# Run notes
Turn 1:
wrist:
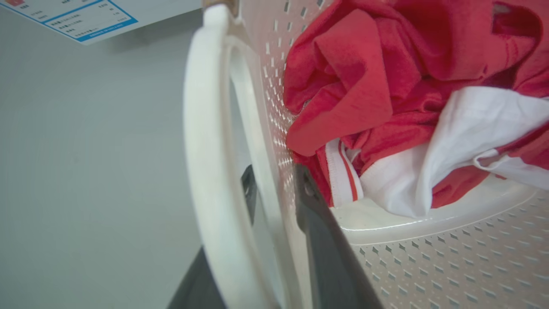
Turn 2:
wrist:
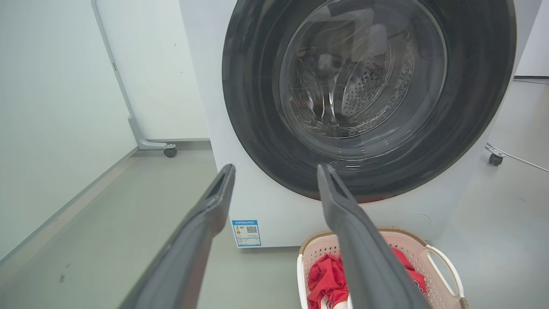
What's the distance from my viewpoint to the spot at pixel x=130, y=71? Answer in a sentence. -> It's 846mm away.
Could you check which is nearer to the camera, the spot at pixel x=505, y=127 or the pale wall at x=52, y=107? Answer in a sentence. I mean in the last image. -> Pretty sure it's the pale wall at x=52, y=107.
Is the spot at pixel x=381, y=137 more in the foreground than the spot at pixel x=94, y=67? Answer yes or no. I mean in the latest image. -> Yes
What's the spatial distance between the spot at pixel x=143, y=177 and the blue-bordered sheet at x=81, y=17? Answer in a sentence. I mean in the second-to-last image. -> That's roughly 172mm.
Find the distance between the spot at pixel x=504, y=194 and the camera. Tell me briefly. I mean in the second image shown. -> 786mm.
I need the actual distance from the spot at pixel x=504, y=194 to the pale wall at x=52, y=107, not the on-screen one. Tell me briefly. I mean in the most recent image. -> About 1643mm.
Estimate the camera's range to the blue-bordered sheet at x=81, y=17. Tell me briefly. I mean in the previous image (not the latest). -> Somewhere near 178mm.
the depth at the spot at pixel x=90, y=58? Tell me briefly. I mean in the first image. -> Somewhere near 247mm.
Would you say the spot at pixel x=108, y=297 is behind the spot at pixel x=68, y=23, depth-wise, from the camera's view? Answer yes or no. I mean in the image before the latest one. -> Yes
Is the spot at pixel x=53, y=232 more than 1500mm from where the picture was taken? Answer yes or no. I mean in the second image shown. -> No
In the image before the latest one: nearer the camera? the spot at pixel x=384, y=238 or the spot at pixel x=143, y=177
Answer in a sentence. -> Pretty sure it's the spot at pixel x=384, y=238.
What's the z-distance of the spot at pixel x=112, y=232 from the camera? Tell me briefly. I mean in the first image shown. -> Looks like 263mm.
